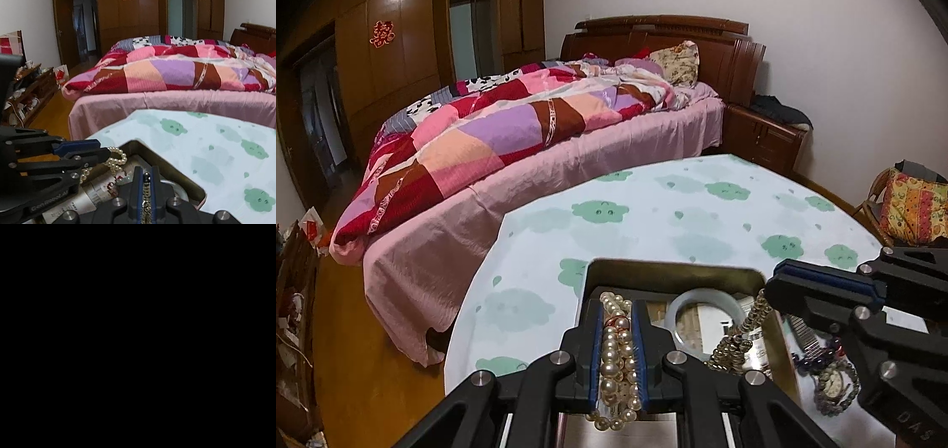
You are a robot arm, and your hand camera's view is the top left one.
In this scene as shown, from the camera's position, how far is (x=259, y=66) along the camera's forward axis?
102.7 centimetres

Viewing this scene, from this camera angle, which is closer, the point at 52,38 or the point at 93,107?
the point at 93,107

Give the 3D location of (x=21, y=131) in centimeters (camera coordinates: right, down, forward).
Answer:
(-13.5, 1.7, 14.5)

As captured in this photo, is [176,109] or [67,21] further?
[67,21]

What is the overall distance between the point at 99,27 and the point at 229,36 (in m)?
2.671

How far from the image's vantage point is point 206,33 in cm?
281.9

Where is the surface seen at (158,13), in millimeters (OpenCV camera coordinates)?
(382, -2009, 2716)

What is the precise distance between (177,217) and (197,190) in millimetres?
140

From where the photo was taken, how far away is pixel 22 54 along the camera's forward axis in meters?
1.557

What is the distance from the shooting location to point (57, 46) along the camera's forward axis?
2.803 metres

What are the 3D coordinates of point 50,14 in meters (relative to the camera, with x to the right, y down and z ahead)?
(-1.739, -2.026, 2.336)

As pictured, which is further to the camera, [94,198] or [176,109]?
[176,109]

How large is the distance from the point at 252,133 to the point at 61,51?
3.487m

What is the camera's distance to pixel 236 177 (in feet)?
0.708

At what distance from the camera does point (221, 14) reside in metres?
2.589

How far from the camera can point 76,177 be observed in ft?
0.360

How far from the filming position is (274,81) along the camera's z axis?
2.782ft

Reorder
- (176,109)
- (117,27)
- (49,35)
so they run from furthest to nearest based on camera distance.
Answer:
(117,27), (49,35), (176,109)

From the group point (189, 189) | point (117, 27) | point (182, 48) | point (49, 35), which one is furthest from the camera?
point (117, 27)

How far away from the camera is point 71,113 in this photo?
842 millimetres

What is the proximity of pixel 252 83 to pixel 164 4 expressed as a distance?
2.424 metres

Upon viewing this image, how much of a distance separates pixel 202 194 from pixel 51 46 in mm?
3323

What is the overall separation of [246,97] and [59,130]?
1.585m
